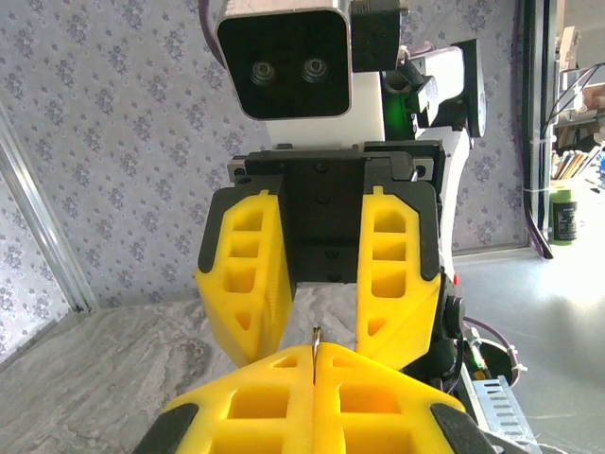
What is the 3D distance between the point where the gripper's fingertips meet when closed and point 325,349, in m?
0.011

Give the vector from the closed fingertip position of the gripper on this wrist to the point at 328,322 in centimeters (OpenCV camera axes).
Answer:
(3.4, 12.3, 53.0)

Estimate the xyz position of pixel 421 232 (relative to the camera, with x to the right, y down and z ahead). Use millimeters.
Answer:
(38, 1, 124)

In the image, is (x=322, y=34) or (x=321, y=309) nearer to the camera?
(x=322, y=34)

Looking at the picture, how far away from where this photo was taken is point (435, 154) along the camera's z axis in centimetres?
16.0

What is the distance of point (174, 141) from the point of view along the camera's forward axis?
2.440ft

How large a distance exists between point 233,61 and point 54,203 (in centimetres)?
89.3

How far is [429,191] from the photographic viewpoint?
13.4cm

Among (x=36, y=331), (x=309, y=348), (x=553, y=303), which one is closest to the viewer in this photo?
(x=309, y=348)

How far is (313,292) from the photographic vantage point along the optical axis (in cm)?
71.6

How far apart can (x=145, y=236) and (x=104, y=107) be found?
0.283 m

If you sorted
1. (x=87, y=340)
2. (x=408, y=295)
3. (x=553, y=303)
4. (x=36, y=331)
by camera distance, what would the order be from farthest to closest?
1. (x=36, y=331)
2. (x=87, y=340)
3. (x=553, y=303)
4. (x=408, y=295)

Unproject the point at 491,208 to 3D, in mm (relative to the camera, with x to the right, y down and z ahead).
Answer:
(356, -37, 714)

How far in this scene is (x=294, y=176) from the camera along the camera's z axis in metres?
0.156

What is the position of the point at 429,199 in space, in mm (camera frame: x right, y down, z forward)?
(44, -10, 132)

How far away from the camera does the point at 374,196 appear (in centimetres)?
13.5

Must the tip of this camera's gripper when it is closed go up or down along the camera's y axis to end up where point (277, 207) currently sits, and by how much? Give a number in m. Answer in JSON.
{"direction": "up", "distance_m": 0.043}

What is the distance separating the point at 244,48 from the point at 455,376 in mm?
424

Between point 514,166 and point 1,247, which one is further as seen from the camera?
point 1,247

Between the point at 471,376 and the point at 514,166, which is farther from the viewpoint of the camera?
the point at 514,166

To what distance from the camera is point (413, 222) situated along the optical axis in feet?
0.415

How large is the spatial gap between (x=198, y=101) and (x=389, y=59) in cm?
64.9

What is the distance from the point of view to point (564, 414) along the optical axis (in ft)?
1.283

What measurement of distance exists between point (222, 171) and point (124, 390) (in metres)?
0.425

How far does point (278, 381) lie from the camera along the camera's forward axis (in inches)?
2.82

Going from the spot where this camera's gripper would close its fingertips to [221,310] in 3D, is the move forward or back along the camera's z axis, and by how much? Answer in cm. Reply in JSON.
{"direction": "forward", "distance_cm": 2.2}
